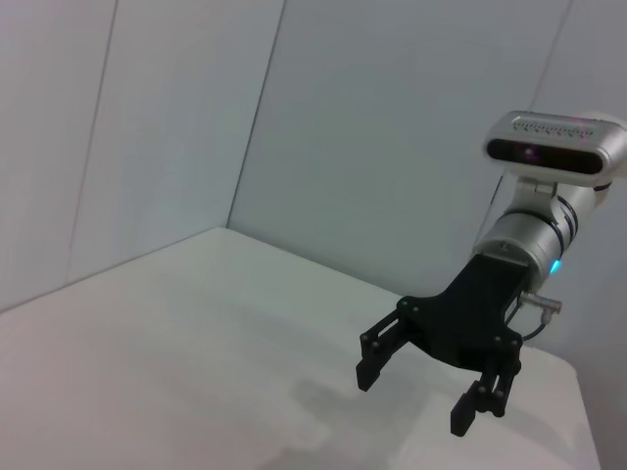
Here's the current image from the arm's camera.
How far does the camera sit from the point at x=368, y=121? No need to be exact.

It's roughly 0.89 metres from the lens.

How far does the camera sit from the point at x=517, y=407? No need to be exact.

It's roughly 0.70 metres from the lens.

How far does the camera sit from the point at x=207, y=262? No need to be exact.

It's roughly 0.83 metres from the lens.

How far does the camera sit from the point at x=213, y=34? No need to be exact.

It's roughly 0.72 metres from the lens.

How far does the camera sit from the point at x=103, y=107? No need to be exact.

It's roughly 0.59 metres from the lens.

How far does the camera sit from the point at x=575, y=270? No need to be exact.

It's roughly 0.86 metres from the lens.

